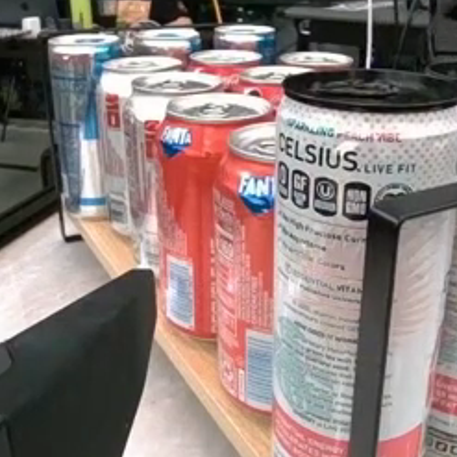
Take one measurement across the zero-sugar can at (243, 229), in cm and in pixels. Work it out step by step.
True span ≈ 12.2 cm
Edge pixels: (241, 402), (245, 128)
Span in the image = sqrt((245 - 241)^2 + (402 - 128)^2) = 274 px
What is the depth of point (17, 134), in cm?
342.1
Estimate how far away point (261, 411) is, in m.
0.26
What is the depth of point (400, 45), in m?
1.04
